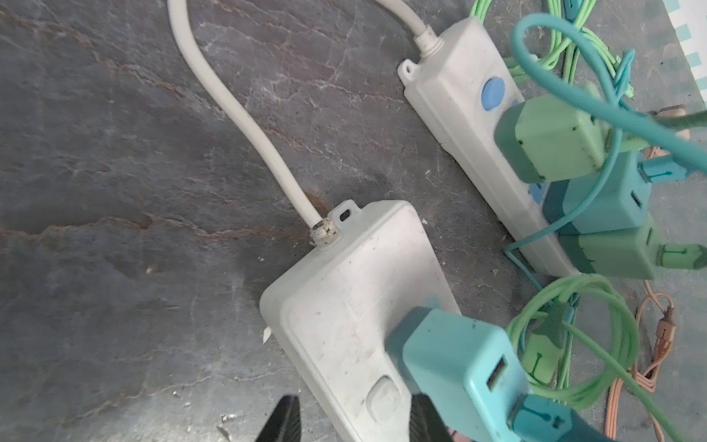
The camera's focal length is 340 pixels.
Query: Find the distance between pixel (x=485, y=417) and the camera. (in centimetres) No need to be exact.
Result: 12
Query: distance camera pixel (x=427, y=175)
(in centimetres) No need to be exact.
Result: 21
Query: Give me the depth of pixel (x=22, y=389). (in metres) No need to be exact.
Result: 0.11
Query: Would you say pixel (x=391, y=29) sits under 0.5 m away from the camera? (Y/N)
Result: Y.
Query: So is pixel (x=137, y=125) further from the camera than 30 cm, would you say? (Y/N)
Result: N.
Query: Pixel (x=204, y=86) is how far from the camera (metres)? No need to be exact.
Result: 0.13
